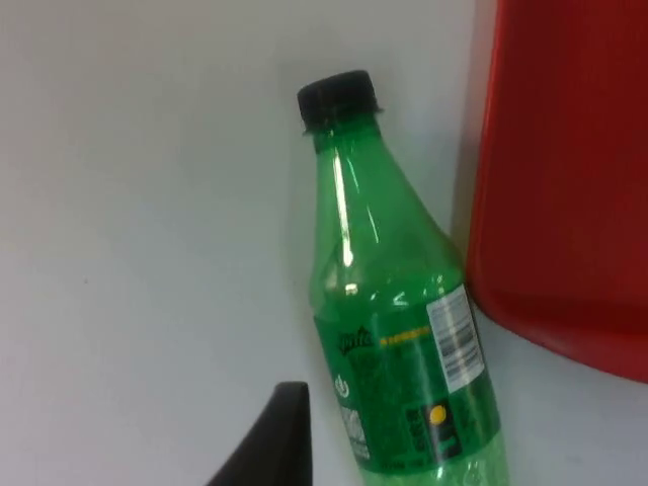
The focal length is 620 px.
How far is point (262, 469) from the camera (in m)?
0.09
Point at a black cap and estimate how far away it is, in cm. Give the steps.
Position in the image: (345, 95)
Edges: (299, 110), (373, 88)
Apparent size = √((373 − 299)² + (110 − 88)²) = 77 px
Real size ≈ 2.8 cm
Distance = focal length × real size ÷ apparent size = 620 × 2.8 ÷ 77 = 22.5 cm
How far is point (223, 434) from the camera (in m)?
0.26
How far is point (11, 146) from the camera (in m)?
0.24
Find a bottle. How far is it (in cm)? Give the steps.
Position in the image: (395, 321)
Edges: (312, 307), (462, 270)
Apparent size = √((462 − 312)² + (307 − 270)²) = 154 px
Real size ≈ 5.7 cm
Distance = focal length × real size ÷ apparent size = 620 × 5.7 ÷ 154 = 22.9 cm
